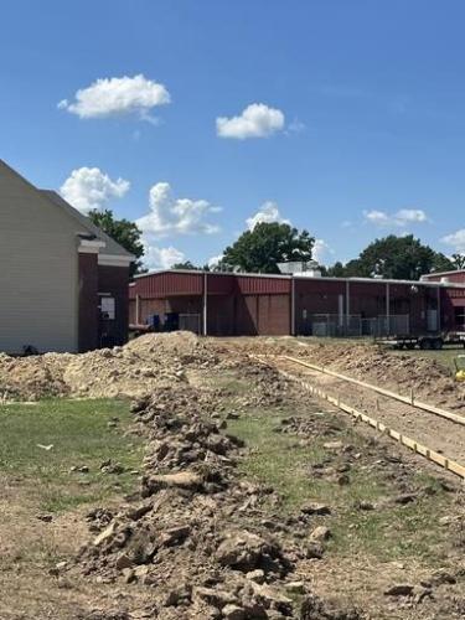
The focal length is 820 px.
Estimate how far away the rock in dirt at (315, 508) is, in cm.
867.2
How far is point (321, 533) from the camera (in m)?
7.785
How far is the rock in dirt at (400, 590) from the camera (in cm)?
625.4
